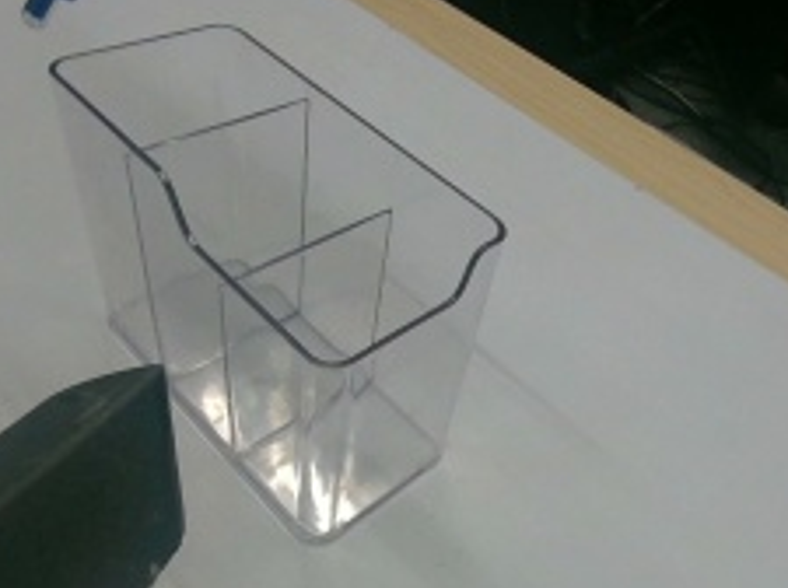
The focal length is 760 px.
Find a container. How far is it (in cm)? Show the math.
Pixel: (299, 253)
Endpoints: (95, 50), (446, 430)
Span in the image = √((446 − 95)² + (430 − 50)²) = 517 px
Actual span ≈ 15.1 cm
Distance from the camera = focal length × actual span ÷ span in the image = 760 × 15.1 ÷ 517 = 22.2 cm
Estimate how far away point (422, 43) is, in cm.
51.1
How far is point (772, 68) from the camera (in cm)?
148.8
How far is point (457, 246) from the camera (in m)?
0.209
